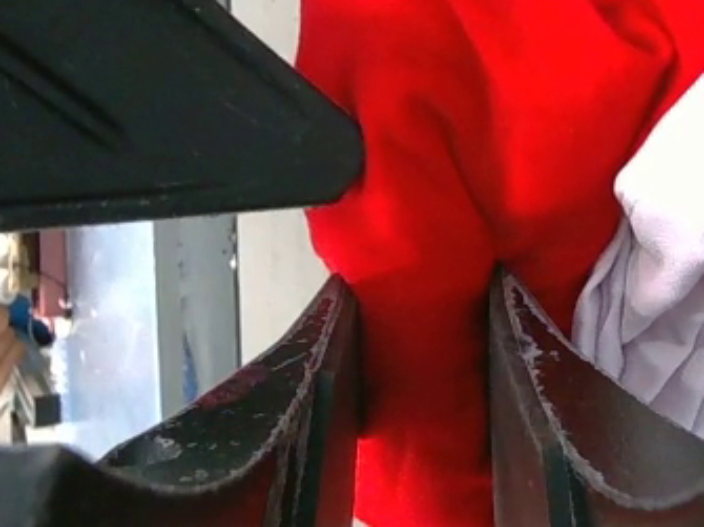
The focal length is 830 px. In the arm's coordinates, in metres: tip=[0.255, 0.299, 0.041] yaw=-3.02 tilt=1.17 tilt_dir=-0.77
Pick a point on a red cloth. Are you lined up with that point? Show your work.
Red cloth: pixel (505, 43)
Where the gripper would land if lowered straight down: (558, 275)
Offset right in the image ≈ 0.025 m, after correcting for the viewing angle (in raw pixels, the point is left of the landing spot)
Offset up in the image ≈ 0.042 m
Image right, in the arm's axes = (cos(yaw), sin(yaw)) = (cos(-3.02), sin(-3.02)) = (-0.993, -0.121)
Image up, in the arm's axes = (-sin(yaw), cos(yaw)) = (0.121, -0.993)
Move = offset right · image right + offset up · image up = 0.025 · (-0.993, -0.121) + 0.042 · (0.121, -0.993) = (-0.020, -0.045) m
New position = tip + move = (0.255, 0.299) + (-0.020, -0.045) = (0.235, 0.254) m
Distance to move = √((-0.020)² + (-0.045)²) = 0.049 m
Lined up (within 0.02 m)? 0.049 ≥ 0.02, so no
